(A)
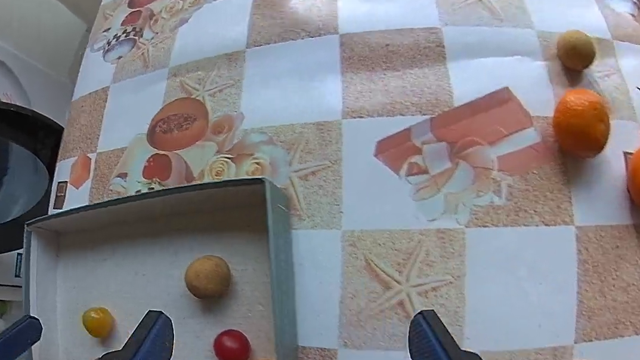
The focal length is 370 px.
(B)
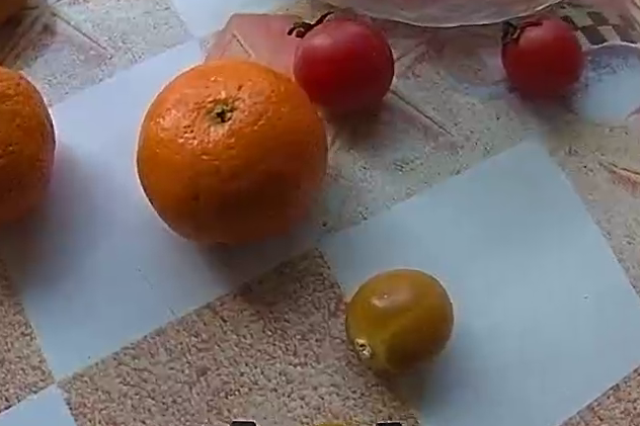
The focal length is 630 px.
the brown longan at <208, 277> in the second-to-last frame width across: 2.6 cm
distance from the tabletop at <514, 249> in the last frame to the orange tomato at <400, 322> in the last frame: 4.3 cm
